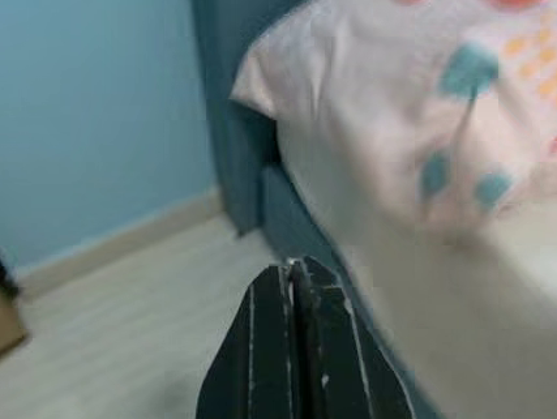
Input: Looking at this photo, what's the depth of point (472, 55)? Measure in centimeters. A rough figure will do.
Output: 47 centimeters
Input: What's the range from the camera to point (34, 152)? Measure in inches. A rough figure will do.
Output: 31 inches
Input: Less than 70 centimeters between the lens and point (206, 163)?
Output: Nope
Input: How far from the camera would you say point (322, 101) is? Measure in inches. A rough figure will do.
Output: 22 inches
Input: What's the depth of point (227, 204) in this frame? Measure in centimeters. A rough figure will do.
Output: 100 centimeters
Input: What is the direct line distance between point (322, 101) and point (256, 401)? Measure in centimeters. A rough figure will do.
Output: 52 centimeters
